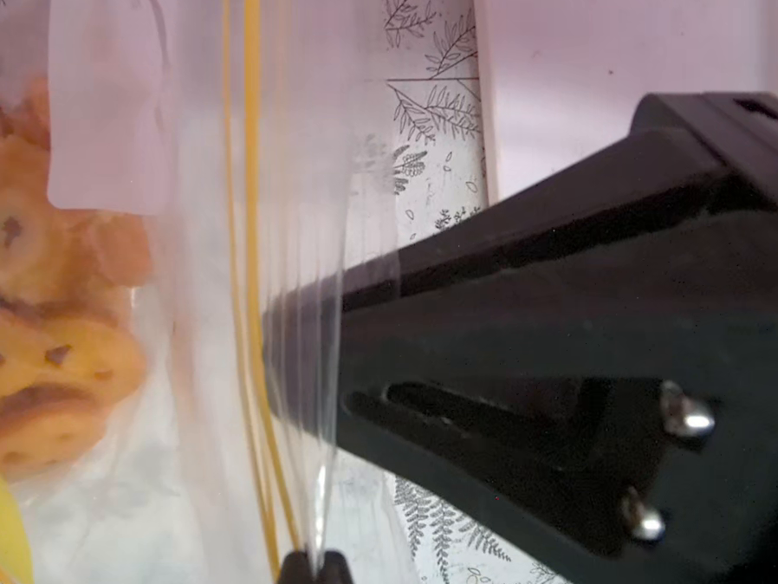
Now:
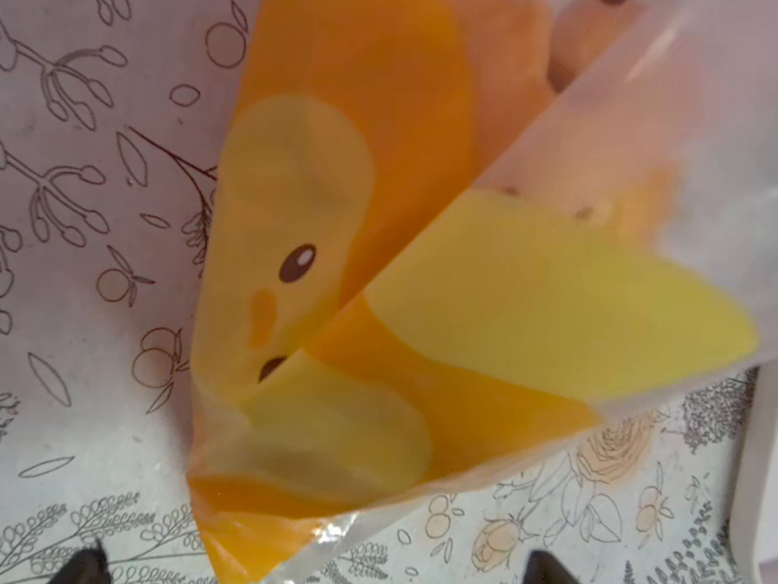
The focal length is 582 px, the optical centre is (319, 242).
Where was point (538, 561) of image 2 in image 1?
on the gripper
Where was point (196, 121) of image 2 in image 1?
out of view
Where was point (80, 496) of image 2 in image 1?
out of view
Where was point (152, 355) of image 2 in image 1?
out of view
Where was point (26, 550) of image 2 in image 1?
out of view
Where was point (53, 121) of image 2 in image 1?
out of view
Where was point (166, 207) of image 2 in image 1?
out of view
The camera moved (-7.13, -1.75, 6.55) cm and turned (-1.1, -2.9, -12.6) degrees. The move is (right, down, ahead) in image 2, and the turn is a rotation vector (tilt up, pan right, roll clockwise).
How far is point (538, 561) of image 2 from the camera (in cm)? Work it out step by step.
Match in image 1: it moves with the camera, so can't triangulate
Depth ≈ 9.0 cm
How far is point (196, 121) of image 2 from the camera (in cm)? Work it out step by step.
Match in image 1: out of view, so can't triangulate
Depth ≈ 12.8 cm
